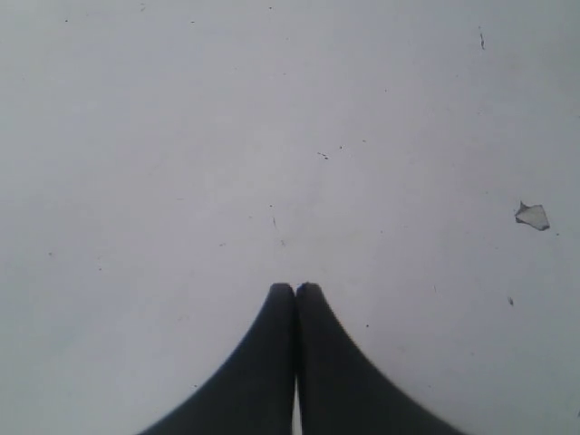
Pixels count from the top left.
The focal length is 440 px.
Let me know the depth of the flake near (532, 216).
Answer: It's 28.9 centimeters away.
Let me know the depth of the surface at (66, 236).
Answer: It's 25.9 centimeters away.
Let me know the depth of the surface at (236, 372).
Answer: It's 7.5 centimeters away.
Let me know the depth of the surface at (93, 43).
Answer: It's 39.1 centimeters away.
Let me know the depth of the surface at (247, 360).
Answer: It's 8.0 centimeters away.
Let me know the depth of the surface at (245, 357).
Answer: It's 8.1 centimeters away.
